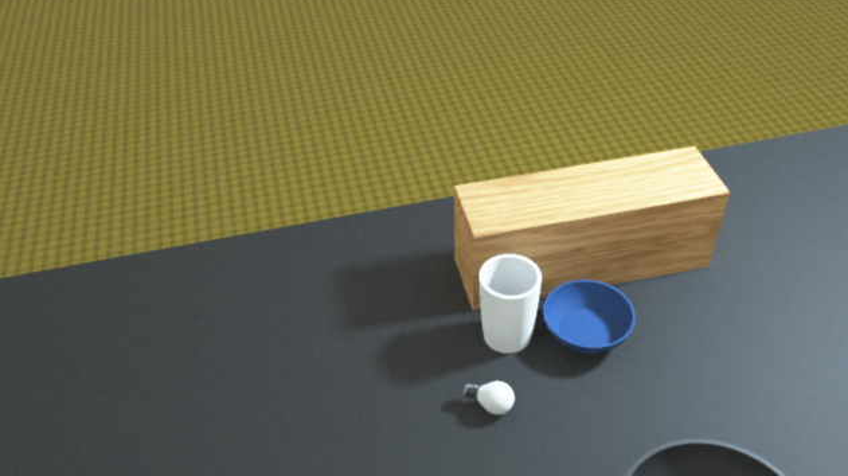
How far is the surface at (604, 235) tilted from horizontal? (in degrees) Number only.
90
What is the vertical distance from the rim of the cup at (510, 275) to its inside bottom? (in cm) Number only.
7.0
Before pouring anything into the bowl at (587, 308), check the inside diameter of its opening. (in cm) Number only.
7.7
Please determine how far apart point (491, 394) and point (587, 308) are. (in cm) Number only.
14.7
